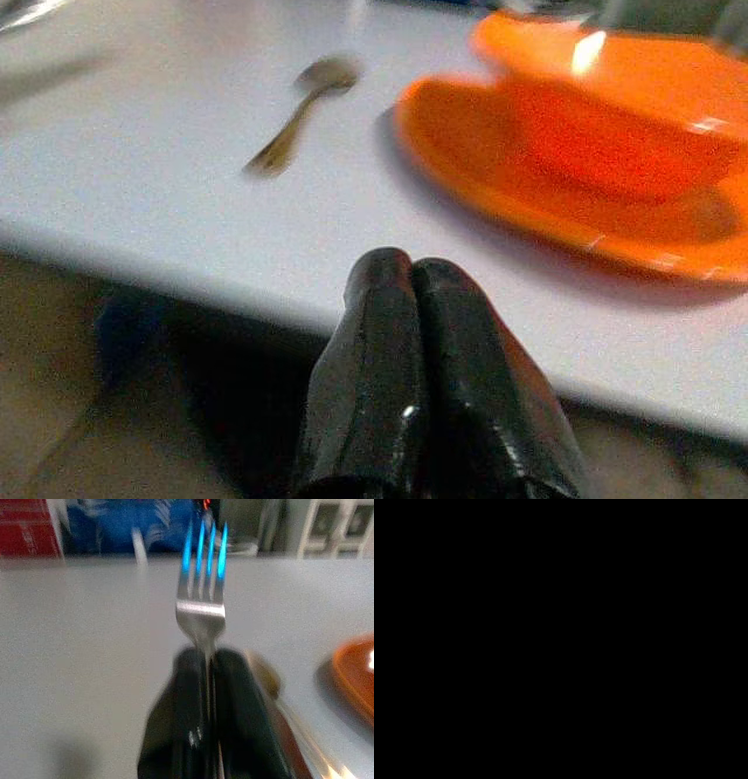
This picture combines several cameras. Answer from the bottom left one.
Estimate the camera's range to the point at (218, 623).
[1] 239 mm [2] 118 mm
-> 2
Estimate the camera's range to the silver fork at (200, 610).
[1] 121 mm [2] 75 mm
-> 1
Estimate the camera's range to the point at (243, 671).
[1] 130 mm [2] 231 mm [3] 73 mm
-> 3
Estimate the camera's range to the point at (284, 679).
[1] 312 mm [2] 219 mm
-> 2
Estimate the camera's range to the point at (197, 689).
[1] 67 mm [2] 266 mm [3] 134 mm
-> 1
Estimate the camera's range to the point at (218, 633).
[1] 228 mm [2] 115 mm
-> 2
